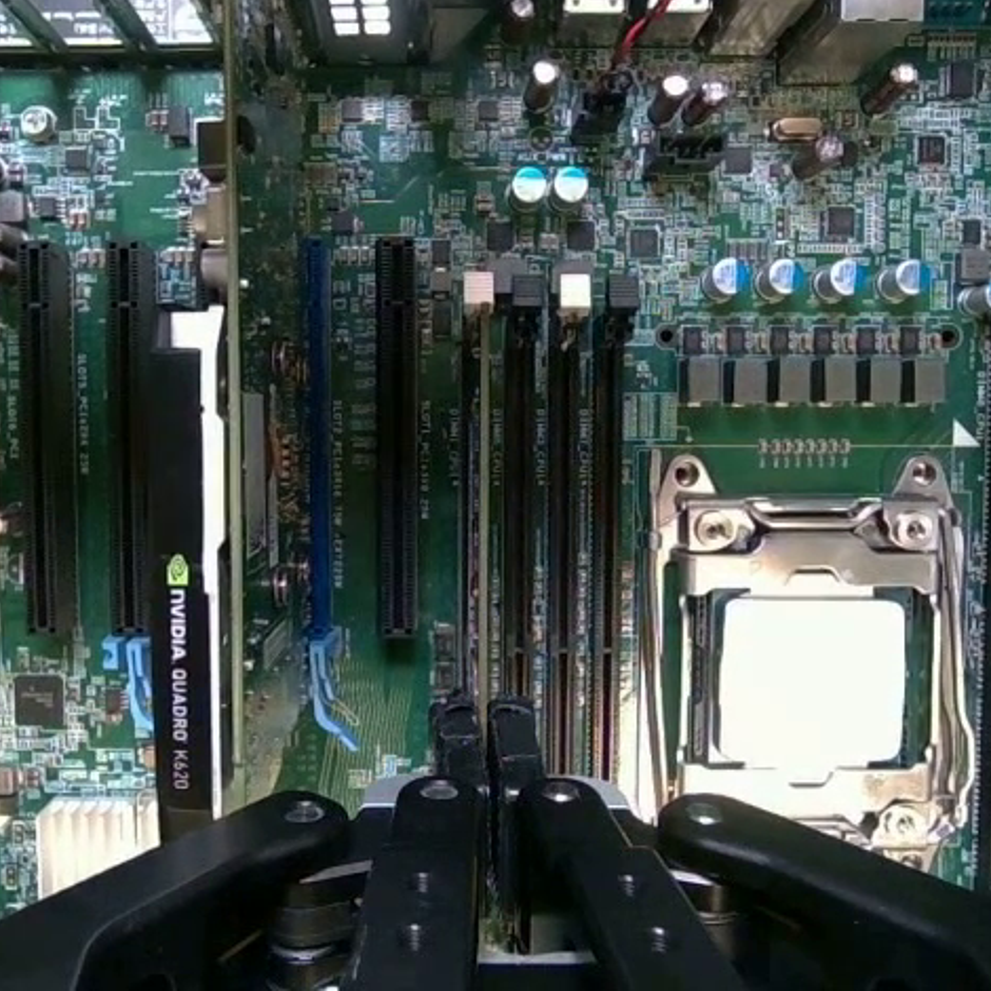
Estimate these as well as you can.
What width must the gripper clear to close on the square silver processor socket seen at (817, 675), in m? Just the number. 0.044
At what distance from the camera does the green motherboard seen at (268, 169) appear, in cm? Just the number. 14.4
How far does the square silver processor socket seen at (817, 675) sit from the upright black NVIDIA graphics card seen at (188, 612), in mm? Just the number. 145
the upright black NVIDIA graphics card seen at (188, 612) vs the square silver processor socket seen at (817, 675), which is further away square silver processor socket
